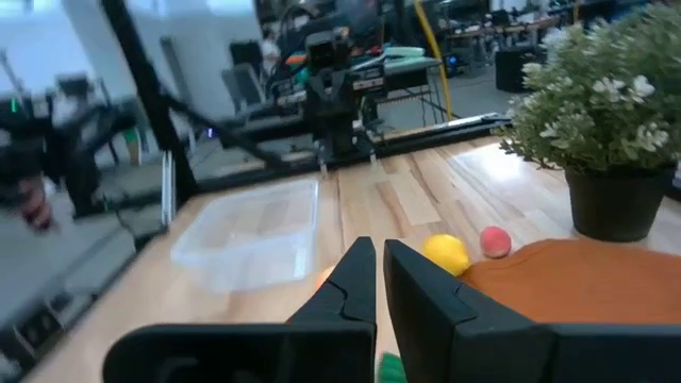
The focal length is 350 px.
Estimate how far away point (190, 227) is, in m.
0.44
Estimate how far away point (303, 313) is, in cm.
6.2
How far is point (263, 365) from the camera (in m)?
0.04
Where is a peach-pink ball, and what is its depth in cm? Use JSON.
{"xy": [495, 238], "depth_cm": 36.8}
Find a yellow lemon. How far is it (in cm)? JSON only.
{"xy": [445, 253], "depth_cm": 33.9}
